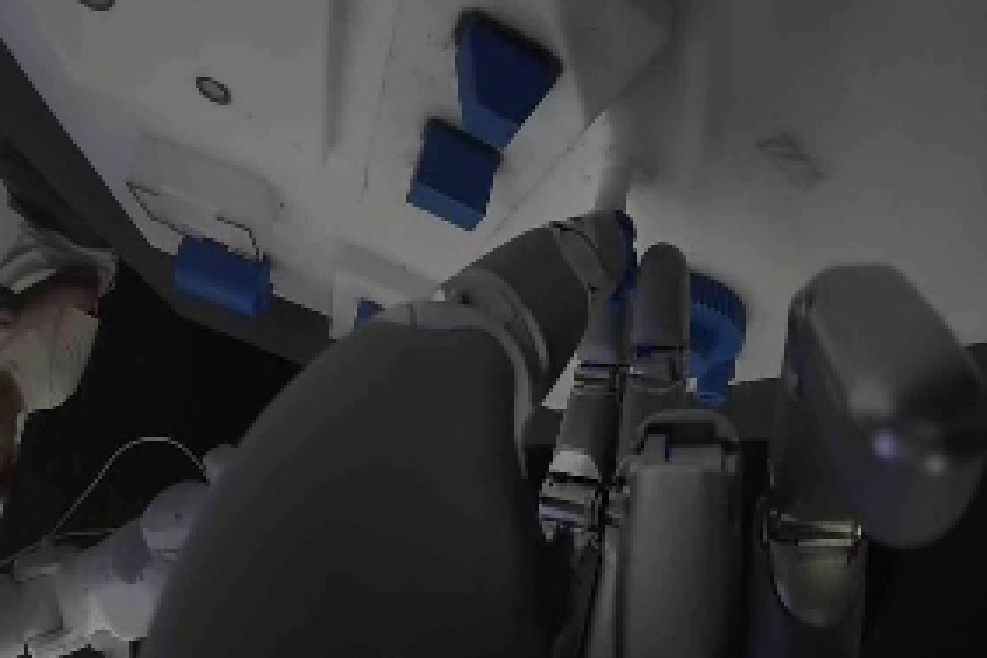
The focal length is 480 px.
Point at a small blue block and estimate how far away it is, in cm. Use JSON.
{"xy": [505, 75], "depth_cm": 9.1}
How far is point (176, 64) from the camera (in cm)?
12.1
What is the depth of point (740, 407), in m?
0.282
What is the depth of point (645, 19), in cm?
7.8
